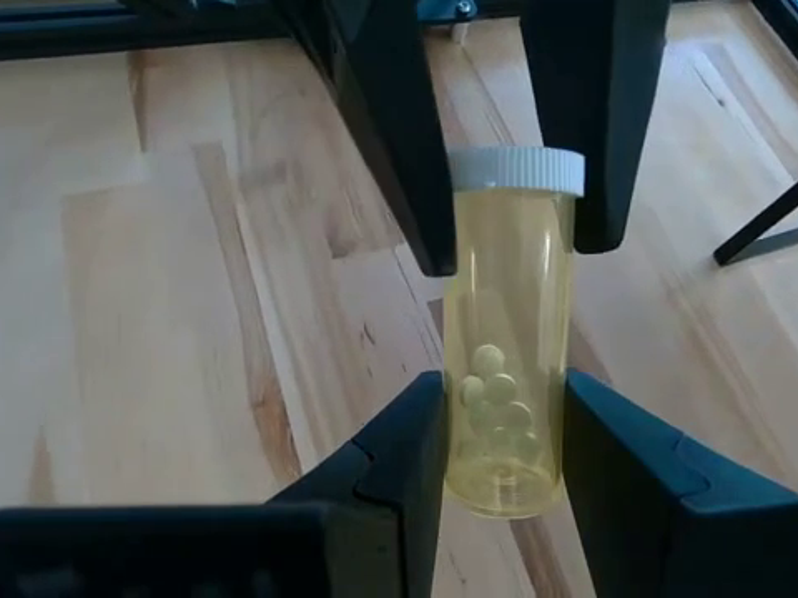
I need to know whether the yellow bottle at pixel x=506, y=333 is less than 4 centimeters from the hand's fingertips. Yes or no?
Yes
